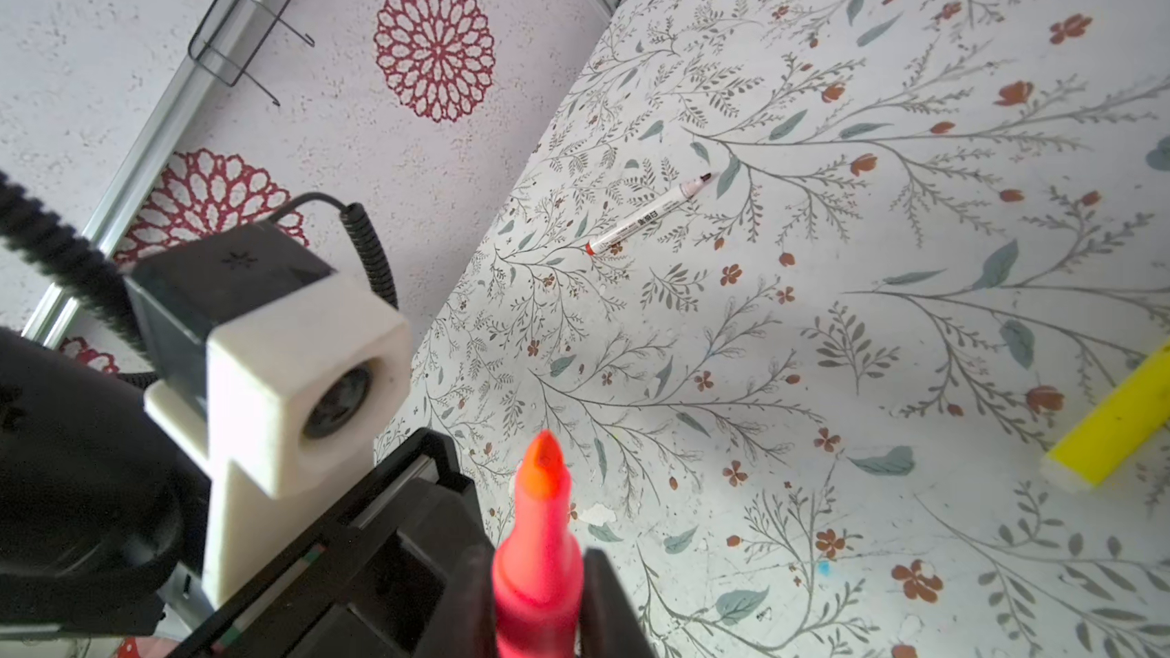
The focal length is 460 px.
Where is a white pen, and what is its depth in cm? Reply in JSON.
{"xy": [688, 190], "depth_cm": 39.9}
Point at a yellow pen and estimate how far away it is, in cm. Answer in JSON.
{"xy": [1069, 462], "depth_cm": 18.4}
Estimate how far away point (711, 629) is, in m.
0.26
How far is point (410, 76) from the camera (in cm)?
63.0
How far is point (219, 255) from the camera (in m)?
0.09
